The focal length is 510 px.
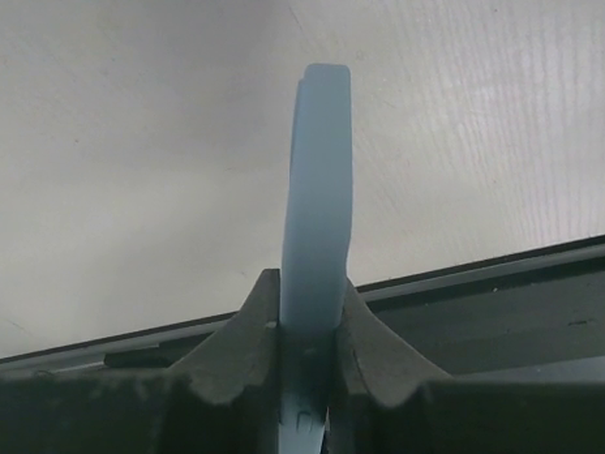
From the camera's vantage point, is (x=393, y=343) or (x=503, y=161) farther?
(x=503, y=161)

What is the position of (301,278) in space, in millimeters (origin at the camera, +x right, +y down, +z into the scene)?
(0, 9, 92)

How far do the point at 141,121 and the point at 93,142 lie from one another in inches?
1.27

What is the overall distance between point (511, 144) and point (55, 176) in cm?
24.2

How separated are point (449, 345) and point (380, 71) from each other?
10.61 inches

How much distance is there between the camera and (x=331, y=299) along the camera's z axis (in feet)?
0.31

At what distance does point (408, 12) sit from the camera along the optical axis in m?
0.20

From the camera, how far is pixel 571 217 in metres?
0.29

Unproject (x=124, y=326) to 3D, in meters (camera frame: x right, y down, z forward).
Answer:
(-0.147, 0.082, 0.423)

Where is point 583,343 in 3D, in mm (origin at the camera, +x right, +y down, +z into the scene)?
(223, 92, 398)

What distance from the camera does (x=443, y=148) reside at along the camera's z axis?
251 mm

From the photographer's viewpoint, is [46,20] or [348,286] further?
[46,20]

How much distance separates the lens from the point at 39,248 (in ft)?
1.11

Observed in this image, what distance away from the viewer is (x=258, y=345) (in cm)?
9.0

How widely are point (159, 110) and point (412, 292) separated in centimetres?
21.4

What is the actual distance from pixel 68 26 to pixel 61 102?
1.70 inches

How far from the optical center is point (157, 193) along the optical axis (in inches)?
11.37

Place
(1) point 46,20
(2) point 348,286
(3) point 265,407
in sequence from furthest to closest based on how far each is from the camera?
(1) point 46,20 → (2) point 348,286 → (3) point 265,407

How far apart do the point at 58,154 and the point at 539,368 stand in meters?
0.41

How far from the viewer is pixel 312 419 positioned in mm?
113

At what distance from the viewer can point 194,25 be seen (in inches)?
8.08

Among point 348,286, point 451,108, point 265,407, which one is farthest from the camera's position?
point 451,108

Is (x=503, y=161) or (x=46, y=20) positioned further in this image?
(x=503, y=161)
